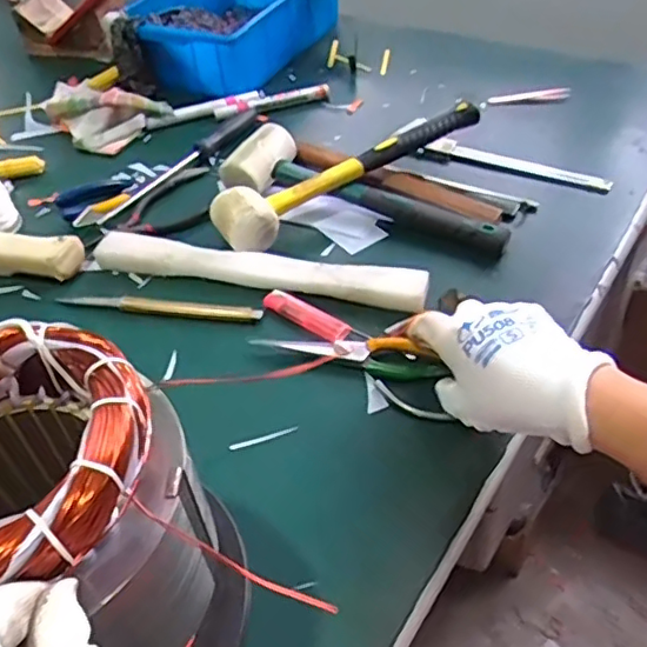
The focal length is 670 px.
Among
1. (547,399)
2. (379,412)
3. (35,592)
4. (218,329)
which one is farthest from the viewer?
(218,329)

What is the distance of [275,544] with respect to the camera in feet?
1.35

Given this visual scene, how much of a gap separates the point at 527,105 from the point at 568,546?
0.81m

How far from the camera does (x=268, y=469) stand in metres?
0.45

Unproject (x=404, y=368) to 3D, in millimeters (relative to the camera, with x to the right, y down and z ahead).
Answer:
(60, 34, 501)

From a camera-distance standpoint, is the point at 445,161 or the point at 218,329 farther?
the point at 445,161

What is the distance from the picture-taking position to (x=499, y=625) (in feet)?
3.63

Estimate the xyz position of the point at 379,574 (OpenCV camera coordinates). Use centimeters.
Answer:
(3.4, 15.1, 40.1)

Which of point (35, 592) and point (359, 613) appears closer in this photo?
point (35, 592)

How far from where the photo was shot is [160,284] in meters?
0.60

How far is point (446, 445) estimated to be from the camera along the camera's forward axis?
1.508 feet

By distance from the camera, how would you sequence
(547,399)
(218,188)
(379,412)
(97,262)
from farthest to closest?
(218,188) > (97,262) > (379,412) > (547,399)

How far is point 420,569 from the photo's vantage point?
0.40 meters

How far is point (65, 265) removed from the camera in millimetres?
596

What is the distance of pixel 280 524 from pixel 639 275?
83.3 centimetres

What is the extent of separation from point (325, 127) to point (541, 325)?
0.46 metres

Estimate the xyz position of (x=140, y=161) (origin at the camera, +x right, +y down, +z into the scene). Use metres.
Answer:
(-0.202, -0.179, 0.740)

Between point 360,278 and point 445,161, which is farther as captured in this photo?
point 445,161

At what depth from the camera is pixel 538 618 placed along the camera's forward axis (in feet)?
3.68

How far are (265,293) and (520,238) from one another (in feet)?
0.79

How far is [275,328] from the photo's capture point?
0.55 metres

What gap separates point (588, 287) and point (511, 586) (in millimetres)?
775

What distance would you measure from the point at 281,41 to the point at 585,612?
3.343ft
